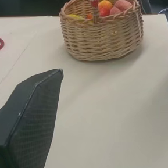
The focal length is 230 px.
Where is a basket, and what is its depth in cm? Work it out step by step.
Position in the image: (100, 38)
Endpoints: (62, 33), (143, 21)
Size in the image = √((143 − 62)² + (33 − 21)²) = 82 px
Real size ≈ 19.1 cm
Depth = focal length × real size ÷ size in the image = 230 × 19.1 ÷ 82 = 53.6 cm
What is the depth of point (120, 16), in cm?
48.5
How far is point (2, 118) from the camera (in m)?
0.063
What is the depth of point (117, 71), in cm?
48.3
